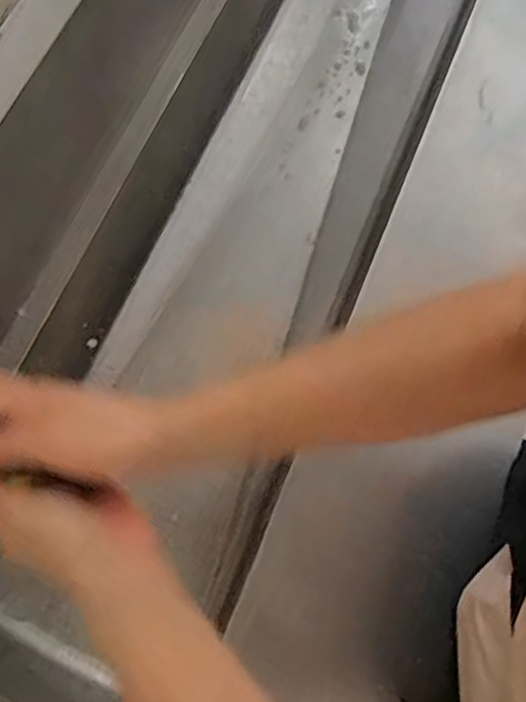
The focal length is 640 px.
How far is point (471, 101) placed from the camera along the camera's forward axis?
75.2 centimetres

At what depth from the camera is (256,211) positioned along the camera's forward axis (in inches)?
37.17

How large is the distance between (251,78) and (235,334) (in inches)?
16.26

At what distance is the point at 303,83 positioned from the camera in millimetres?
987

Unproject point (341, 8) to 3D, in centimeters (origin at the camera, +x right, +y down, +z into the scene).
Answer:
(13.1, -56.6, 100.9)

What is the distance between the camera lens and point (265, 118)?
975 mm

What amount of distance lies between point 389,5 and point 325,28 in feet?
0.47

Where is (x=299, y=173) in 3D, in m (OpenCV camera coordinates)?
(0.055, -0.276, 0.973)

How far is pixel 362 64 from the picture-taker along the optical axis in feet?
3.32

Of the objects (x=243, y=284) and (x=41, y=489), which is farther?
(x=243, y=284)

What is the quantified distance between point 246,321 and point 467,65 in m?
0.43

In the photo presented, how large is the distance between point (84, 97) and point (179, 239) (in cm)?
26.4

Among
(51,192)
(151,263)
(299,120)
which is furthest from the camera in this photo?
(299,120)

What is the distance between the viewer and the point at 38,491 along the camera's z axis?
34.7 centimetres

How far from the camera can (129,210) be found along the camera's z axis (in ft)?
3.08

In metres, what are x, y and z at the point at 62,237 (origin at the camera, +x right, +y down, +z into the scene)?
(-0.231, -0.130, 0.711)

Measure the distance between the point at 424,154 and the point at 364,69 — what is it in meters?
0.33

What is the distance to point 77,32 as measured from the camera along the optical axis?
0.65 m

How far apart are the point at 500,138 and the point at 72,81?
515 mm

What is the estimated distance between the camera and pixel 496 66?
2.512 ft

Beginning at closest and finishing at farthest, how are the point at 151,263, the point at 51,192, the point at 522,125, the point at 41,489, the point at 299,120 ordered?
the point at 41,489, the point at 51,192, the point at 522,125, the point at 151,263, the point at 299,120

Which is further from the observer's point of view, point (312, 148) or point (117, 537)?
point (312, 148)
